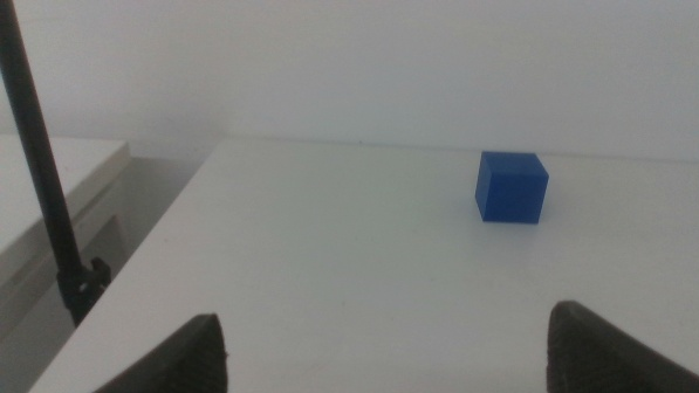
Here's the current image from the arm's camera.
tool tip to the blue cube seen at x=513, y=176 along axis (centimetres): 34
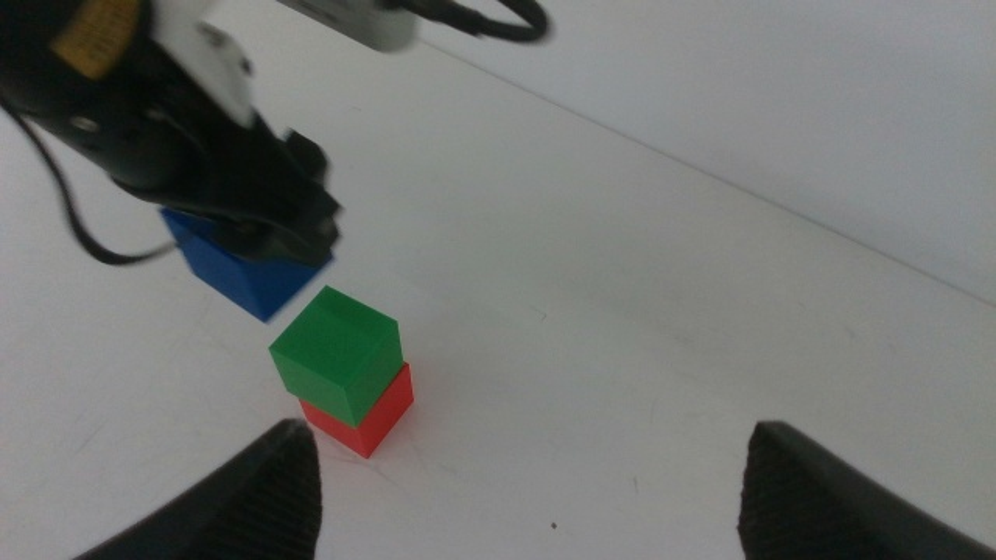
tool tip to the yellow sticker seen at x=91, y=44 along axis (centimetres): 9
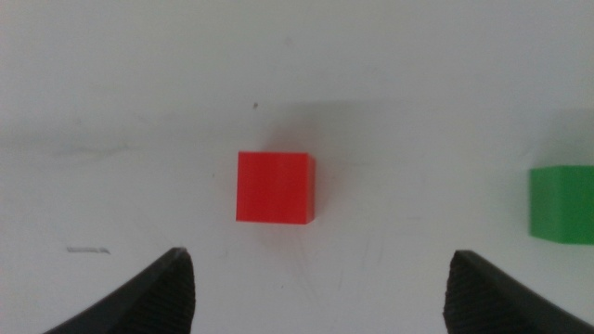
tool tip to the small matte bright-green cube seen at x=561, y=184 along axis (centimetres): 15
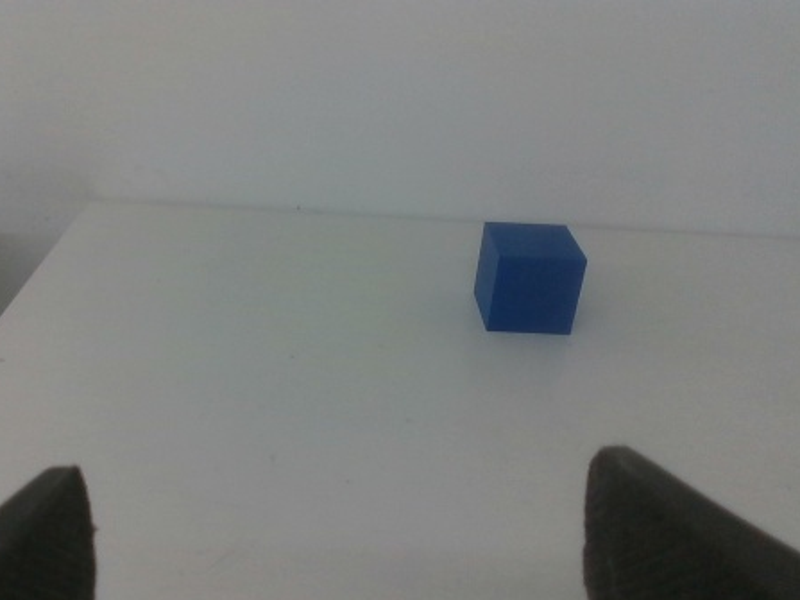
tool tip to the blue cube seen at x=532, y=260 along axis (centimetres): 34
